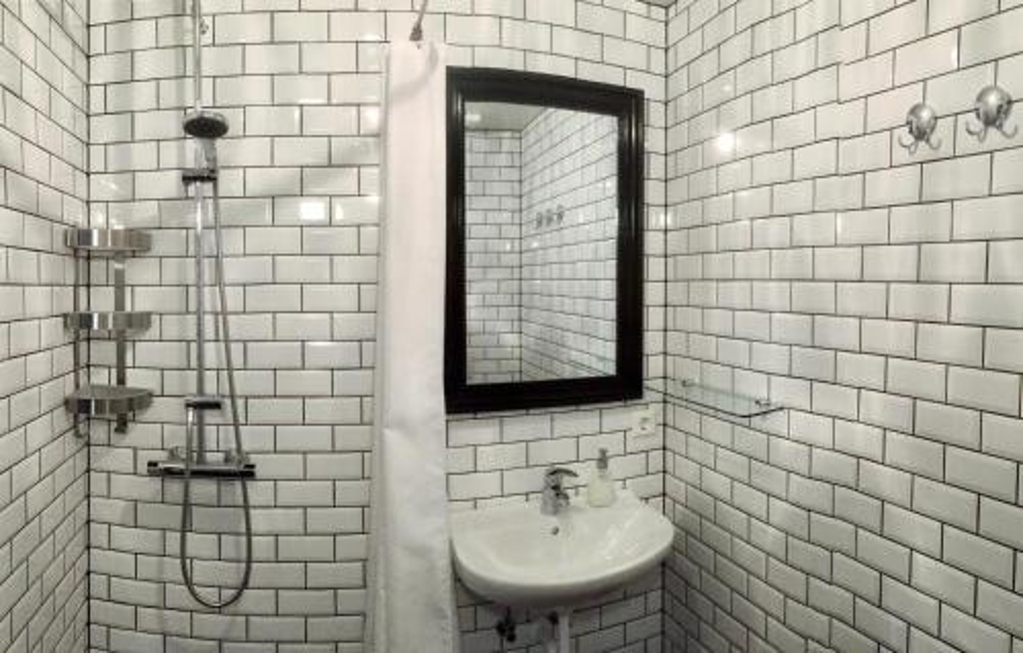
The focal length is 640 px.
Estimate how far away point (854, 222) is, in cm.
133.2
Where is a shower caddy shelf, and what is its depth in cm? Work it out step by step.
Pixel: (105, 326)
Opposite edges: (105, 230), (117, 430)
Size in pixels = √((117 - 105)² + (430 - 230)²) = 200 px
Actual size ≈ 47.4 cm
Depth = focal length · actual size / size in pixels = 640 · 47.4 / 200 = 151.7 cm
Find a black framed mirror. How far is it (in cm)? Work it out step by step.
Pixel: (543, 240)
Opposite edges: (543, 76), (543, 404)
Size in pixels = 404 - 76 = 328 px
Actual size ≈ 91.3 cm
Depth = focal length · actual size / size in pixels = 640 · 91.3 / 328 = 178.1 cm
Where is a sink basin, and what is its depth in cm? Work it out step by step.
Pixel: (557, 551)
Opposite edges: (455, 559), (672, 537)
Size in pixels = √((672 - 455)² + (559 - 537)²) = 218 px
Actual size ≈ 55.7 cm
Depth = focal length · actual size / size in pixels = 640 · 55.7 / 218 = 163.5 cm
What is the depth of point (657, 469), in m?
1.910
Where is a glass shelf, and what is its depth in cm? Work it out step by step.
Pixel: (721, 400)
Opposite edges: (668, 387), (784, 408)
Size in pixels = √((784 - 668)² + (408 - 387)²) = 118 px
Actual size ≈ 30.0 cm
Depth = focal length · actual size / size in pixels = 640 · 30.0 / 118 = 162.7 cm
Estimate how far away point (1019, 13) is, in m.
1.078
